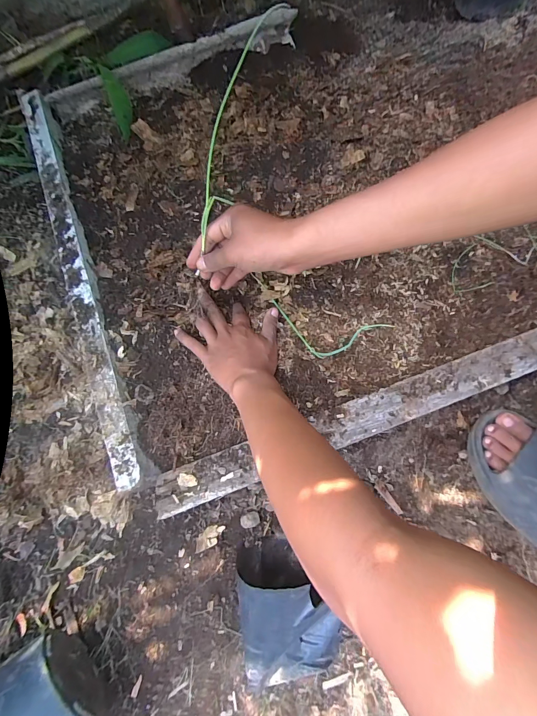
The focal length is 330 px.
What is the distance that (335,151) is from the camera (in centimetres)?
58.1

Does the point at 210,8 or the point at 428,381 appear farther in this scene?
the point at 210,8

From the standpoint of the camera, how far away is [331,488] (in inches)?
8.54

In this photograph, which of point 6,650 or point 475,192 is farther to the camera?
point 6,650

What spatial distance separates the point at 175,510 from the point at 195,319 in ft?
0.804

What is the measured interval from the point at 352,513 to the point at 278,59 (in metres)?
0.844

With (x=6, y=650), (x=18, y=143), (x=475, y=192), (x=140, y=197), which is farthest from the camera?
(x=18, y=143)

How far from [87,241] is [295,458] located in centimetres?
50.4

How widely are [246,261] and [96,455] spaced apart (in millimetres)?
343

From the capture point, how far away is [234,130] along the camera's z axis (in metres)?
0.589

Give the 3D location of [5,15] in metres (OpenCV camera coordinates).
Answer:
(-0.564, -0.735, 0.711)

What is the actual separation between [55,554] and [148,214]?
1.676 feet

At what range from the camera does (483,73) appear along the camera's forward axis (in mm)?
618

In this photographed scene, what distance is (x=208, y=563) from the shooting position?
0.427 metres

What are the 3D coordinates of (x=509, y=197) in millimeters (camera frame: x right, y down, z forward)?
(182, -121, 250)

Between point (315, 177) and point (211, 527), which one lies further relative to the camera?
point (315, 177)

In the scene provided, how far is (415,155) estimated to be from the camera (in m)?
0.575

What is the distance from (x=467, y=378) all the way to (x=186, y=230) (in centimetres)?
47.3

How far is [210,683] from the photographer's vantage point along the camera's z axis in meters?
0.379

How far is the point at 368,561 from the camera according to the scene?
0.571 ft

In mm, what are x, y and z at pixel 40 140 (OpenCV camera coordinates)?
(-412, -393, 600)

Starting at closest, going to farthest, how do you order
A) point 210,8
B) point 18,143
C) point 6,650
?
point 6,650 → point 18,143 → point 210,8

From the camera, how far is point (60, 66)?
704 mm
